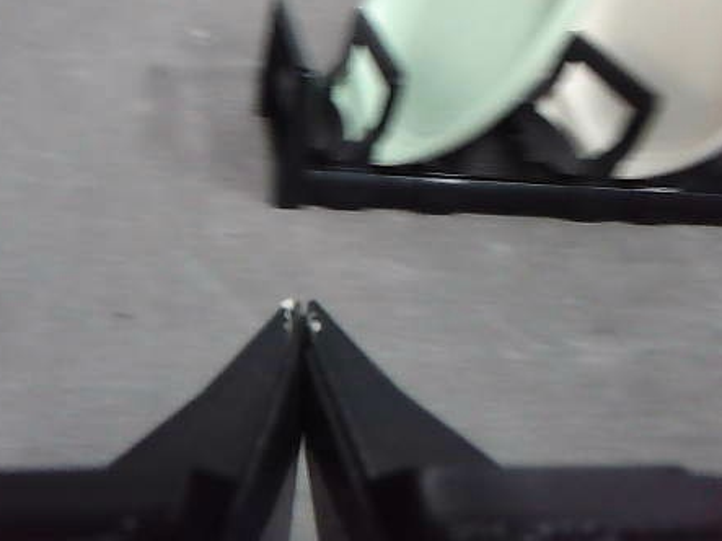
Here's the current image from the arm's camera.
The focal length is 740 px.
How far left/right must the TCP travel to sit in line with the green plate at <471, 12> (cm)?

Roughly 9.8 cm right for the green plate at <471, 12>.

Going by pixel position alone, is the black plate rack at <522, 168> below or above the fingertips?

In the picture, the black plate rack at <522, 168> is above the fingertips.

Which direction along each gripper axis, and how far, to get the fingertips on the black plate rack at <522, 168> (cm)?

Measured from the fingertips in the gripper's own frame, the black plate rack at <522, 168> lies 13.8 cm right, 8.4 cm down and 31.8 cm forward.

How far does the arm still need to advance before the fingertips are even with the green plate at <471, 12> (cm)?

Close to 31.6 cm.

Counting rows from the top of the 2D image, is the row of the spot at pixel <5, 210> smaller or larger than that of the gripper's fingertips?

The row number is smaller for the spot at pixel <5, 210>.

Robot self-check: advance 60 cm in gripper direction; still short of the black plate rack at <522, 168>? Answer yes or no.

No.

